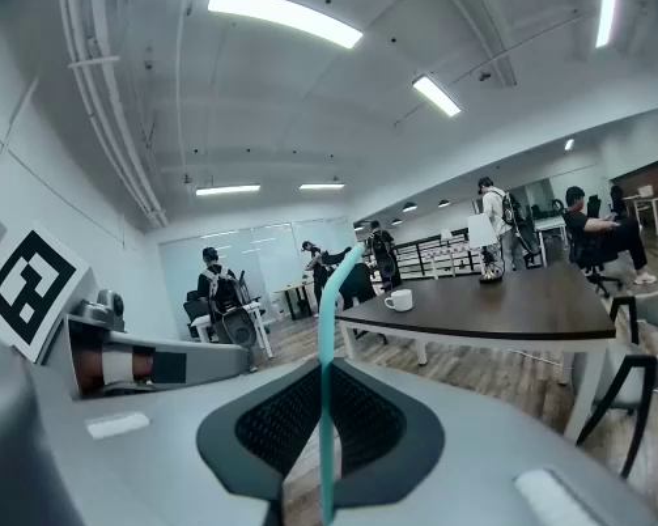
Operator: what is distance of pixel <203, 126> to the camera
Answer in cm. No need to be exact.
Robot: 261 centimetres or so.
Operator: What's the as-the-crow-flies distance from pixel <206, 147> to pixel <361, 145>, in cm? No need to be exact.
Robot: My estimate is 346 centimetres.
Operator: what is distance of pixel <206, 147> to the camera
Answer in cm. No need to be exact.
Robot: It's 313 centimetres away.
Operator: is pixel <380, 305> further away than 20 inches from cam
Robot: Yes.
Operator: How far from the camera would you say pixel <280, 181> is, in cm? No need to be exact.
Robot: Roughly 502 centimetres.
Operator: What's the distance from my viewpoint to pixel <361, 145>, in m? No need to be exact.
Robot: Close to 4.42 metres.
